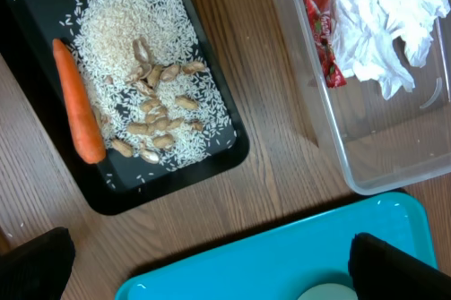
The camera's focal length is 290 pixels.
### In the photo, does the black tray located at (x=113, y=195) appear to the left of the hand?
Yes

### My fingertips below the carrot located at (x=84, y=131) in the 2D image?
Yes

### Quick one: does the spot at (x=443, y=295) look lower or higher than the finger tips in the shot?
Lower

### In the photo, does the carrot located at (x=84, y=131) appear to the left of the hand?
Yes

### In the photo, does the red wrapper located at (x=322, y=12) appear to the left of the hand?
No

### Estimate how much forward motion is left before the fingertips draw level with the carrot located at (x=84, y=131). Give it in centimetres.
21.0 centimetres

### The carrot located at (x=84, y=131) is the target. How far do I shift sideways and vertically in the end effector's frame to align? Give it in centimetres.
Left by 13.6 centimetres / down by 5.3 centimetres

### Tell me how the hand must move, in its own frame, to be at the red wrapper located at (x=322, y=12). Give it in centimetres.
Right by 10.3 centimetres / up by 6.2 centimetres / forward by 22.8 centimetres

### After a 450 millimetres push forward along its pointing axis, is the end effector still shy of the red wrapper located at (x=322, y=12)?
No

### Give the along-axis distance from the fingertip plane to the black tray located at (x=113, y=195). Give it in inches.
8.5 inches

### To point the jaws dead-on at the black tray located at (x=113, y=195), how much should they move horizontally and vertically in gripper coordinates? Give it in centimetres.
Left by 12.0 centimetres / down by 14.0 centimetres

